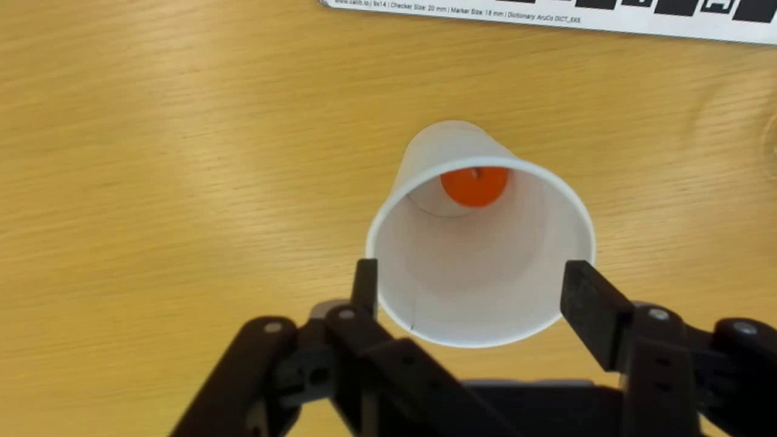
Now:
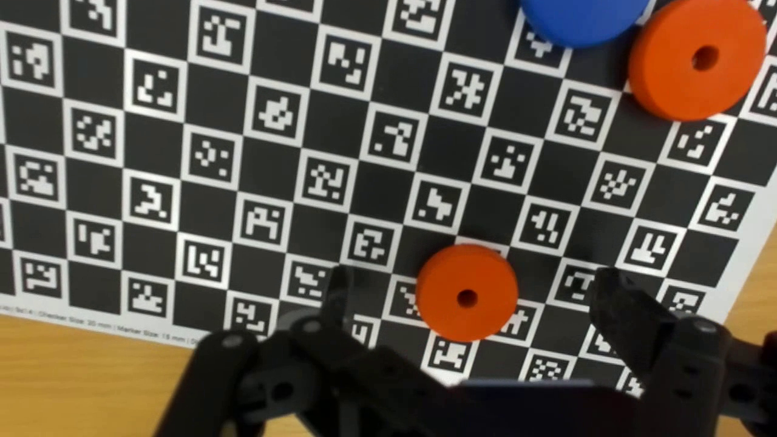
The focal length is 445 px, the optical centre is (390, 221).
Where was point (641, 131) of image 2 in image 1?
out of view
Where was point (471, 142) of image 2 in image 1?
out of view
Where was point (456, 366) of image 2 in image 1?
[725, 8]
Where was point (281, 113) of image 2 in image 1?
out of view
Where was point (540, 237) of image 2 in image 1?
out of view
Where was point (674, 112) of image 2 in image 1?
out of view
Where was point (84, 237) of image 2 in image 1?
out of view
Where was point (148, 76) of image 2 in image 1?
out of view
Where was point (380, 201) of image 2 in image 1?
out of view
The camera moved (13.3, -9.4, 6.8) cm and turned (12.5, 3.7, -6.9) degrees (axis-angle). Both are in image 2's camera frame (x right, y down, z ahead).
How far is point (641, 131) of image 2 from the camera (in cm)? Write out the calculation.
Match in image 1: out of view, so can't triangulate
Depth: about 14.8 cm
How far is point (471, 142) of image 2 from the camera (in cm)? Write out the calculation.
Match in image 1: out of view, so can't triangulate
Depth: about 15.0 cm
